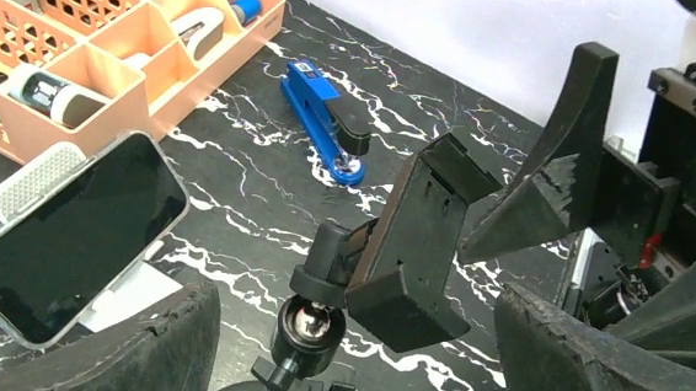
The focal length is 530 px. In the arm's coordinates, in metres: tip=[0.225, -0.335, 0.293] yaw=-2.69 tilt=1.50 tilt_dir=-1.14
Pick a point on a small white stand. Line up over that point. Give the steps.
Small white stand: pixel (144, 285)
Where the gripper would land: (355, 292)
Offset right in the picture: about -0.102 m
Offset up in the picture: about 0.135 m
Picture right, in the arm's axes = (cos(yaw), sin(yaw)) = (cos(-2.69), sin(-2.69)) = (-0.900, -0.436)
Picture up, in the arm's axes = (-sin(yaw), cos(yaw)) = (0.436, -0.900)
Move = offset right * picture right + offset up * picture up = -0.102 * (-0.900, -0.436) + 0.135 * (0.436, -0.900) = (0.151, -0.077) m
New position = tip + move = (0.225, -0.335) + (0.151, -0.077) = (0.376, -0.412) m
Length of the move = sqrt(0.151^2 + (-0.077)^2) = 0.169 m
Lined up already (within 0.02 m)? 0.169 >= 0.02, so no
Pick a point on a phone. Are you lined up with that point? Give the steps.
Phone: pixel (42, 266)
Where the gripper would land: (355, 292)
Offset right in the picture: about -0.147 m
Offset up in the picture: about 0.095 m
Picture right, in the arm's axes = (cos(yaw), sin(yaw)) = (cos(-2.69), sin(-2.69)) = (-0.900, -0.436)
Picture up, in the arm's axes = (-sin(yaw), cos(yaw)) = (0.436, -0.900)
Move = offset right * picture right + offset up * picture up = -0.147 * (-0.900, -0.436) + 0.095 * (0.436, -0.900) = (0.174, -0.021) m
New position = tip + move = (0.225, -0.335) + (0.174, -0.021) = (0.399, -0.356) m
Length of the move = sqrt(0.174^2 + (-0.021)^2) = 0.175 m
Lined up (within 0.02 m)? 0.175 >= 0.02, so no
